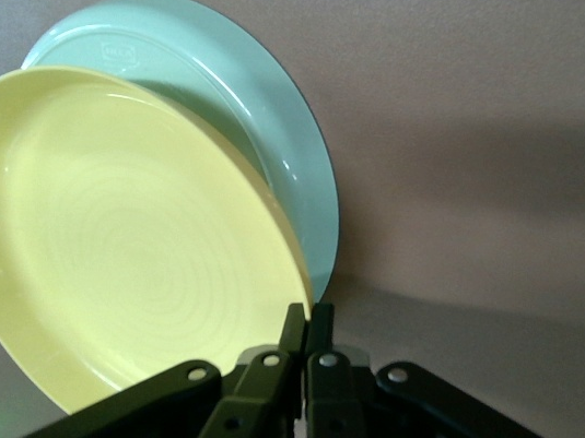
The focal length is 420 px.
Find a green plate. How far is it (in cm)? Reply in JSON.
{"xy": [250, 90], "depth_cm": 16.8}
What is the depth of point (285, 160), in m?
0.17
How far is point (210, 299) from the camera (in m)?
0.18
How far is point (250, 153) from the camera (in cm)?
17.1
